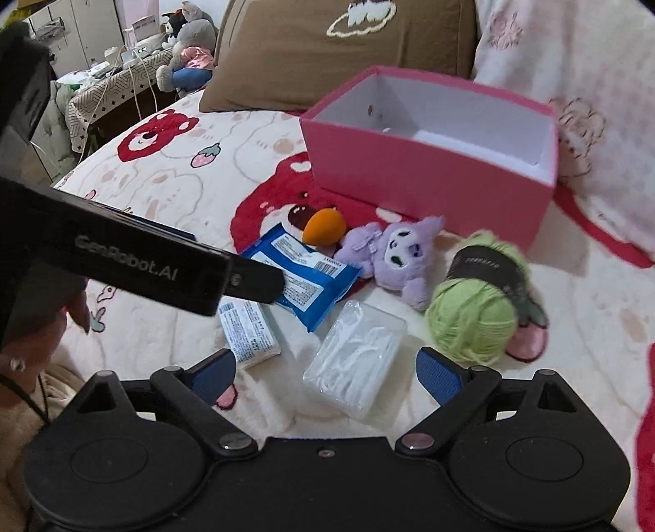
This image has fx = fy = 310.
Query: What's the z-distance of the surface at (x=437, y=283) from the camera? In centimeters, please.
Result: 29.8 cm.
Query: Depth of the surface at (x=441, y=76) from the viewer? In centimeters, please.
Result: 36.6 cm.
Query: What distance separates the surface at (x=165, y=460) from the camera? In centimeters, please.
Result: 4.5 cm.
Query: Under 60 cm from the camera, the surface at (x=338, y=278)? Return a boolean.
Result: True
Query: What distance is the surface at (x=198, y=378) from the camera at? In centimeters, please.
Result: 9.4 cm.
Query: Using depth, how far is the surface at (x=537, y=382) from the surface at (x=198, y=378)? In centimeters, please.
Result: 11.1 cm.
